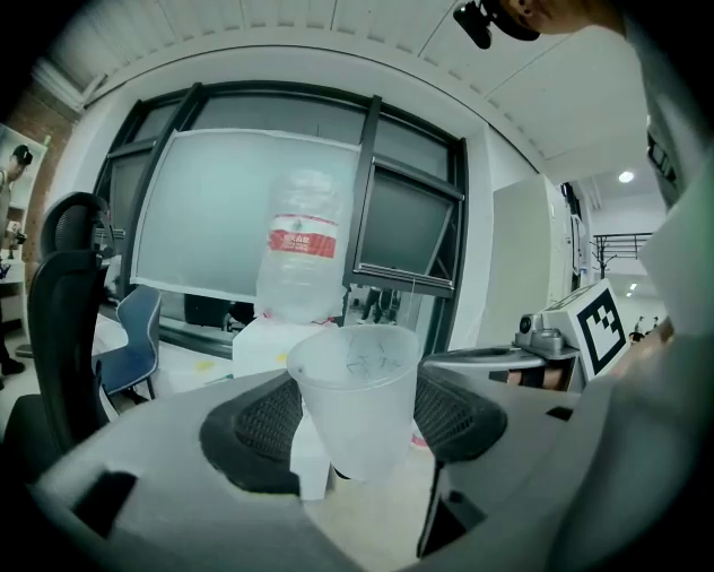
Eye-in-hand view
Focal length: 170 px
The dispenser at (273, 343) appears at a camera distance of 38.9 centimetres.
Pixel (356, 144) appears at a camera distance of 111.1 centimetres.
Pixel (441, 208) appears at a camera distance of 133.4 centimetres.
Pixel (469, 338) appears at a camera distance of 107.6 centimetres.
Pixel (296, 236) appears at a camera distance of 41.1 centimetres.
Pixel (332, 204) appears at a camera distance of 43.6 centimetres.
